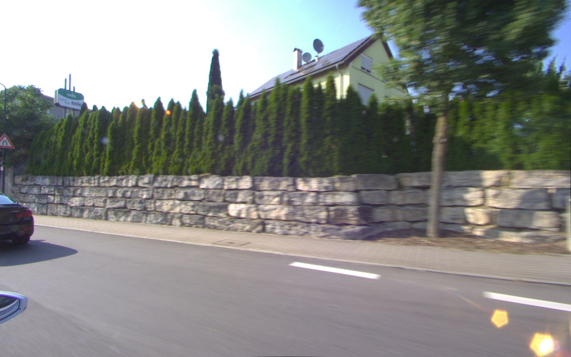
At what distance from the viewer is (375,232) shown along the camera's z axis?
8019 millimetres

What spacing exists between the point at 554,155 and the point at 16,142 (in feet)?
86.2

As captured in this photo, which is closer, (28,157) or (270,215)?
(270,215)

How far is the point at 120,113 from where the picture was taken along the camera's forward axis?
13.9m

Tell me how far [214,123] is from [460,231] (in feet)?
28.9

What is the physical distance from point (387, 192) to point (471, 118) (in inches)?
128

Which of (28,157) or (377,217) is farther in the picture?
(28,157)

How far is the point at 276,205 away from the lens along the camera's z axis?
900cm

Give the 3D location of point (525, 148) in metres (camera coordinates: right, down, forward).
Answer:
(6.31, -0.89, 7.67)

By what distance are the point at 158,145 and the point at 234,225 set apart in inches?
216

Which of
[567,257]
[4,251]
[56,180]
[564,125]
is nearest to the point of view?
[567,257]

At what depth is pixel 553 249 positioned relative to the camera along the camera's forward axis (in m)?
6.31

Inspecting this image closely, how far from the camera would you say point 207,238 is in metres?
8.20

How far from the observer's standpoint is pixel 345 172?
8.93m

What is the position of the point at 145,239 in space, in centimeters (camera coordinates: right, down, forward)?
(-390, 148, 812)

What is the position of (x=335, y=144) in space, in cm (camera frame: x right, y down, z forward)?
(155, -119, 908)

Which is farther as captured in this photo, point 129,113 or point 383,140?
point 129,113

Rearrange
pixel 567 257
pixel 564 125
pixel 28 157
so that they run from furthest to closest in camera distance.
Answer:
pixel 28 157
pixel 564 125
pixel 567 257

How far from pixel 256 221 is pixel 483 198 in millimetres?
6389

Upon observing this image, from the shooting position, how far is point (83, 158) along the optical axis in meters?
14.5

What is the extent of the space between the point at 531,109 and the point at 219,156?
9.54 metres

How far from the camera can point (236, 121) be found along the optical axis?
1080cm

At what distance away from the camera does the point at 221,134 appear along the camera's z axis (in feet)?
35.8
